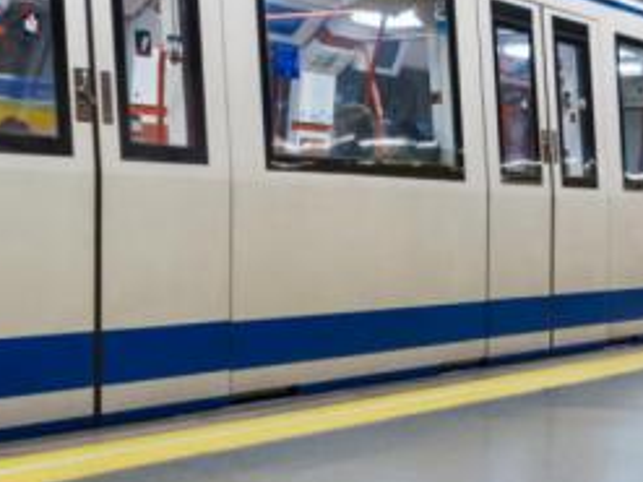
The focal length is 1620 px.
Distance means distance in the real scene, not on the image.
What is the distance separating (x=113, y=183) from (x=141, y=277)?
406mm

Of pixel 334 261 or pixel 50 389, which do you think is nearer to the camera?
pixel 50 389

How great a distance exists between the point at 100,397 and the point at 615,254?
516 cm

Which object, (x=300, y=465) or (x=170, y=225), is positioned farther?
(x=170, y=225)

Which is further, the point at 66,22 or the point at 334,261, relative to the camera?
the point at 334,261

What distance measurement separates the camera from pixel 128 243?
597 centimetres

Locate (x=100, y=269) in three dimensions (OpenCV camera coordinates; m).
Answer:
(-0.80, 0.10, 5.84)

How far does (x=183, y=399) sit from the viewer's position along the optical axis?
6368mm

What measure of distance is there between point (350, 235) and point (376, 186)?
0.35 metres

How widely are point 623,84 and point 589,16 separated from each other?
0.65 metres

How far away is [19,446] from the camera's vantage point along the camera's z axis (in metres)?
5.32

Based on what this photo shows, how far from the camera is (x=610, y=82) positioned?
10195mm

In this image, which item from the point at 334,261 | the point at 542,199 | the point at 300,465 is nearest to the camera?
the point at 300,465

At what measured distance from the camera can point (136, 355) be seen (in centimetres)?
609

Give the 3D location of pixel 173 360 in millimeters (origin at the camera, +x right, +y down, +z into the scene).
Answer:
(-577, 464, 6290)

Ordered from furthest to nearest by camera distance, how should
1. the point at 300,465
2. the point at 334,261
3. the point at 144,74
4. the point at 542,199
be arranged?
the point at 542,199, the point at 334,261, the point at 144,74, the point at 300,465

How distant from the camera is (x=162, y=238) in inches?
243

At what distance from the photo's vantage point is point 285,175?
22.7ft

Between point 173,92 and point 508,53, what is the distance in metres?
3.15

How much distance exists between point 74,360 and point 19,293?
0.43 metres

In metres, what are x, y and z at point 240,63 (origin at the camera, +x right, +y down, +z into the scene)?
(-0.34, -0.74, 6.68)

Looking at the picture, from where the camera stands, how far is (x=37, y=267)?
5525 mm

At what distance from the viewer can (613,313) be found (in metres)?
10.4
